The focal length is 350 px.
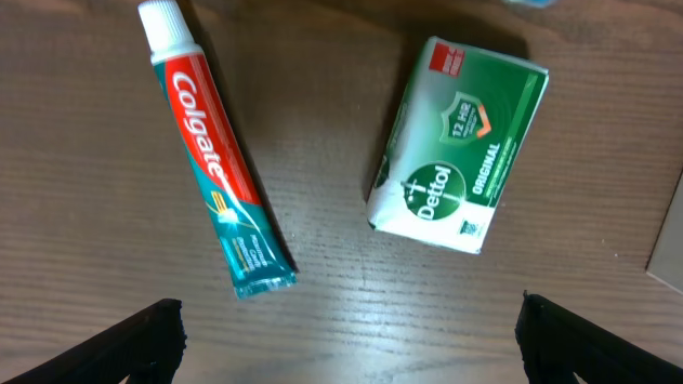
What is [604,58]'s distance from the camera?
6.60 inches

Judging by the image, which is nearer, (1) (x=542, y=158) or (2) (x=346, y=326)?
(1) (x=542, y=158)

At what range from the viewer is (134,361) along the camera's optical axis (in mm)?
75

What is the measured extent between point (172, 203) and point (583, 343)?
0.178 meters

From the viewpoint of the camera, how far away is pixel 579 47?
6.54 inches

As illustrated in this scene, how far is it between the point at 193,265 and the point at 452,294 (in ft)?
0.478

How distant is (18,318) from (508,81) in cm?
28.2

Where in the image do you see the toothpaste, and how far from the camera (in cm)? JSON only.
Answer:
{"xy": [215, 159], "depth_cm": 15.8}

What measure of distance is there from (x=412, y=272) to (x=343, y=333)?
0.181 feet

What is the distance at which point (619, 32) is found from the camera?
0.540 ft

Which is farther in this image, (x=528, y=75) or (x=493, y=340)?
(x=493, y=340)

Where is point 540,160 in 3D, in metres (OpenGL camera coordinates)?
(0.103, 0.016, -0.180)

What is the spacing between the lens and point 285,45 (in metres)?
0.164

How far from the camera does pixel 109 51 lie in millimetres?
163

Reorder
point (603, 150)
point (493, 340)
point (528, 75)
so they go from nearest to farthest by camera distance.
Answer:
point (528, 75) < point (603, 150) < point (493, 340)

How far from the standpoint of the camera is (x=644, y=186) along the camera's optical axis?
18.5 centimetres

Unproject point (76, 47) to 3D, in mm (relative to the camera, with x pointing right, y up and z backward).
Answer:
(-123, 67, -162)

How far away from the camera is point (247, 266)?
0.179 meters
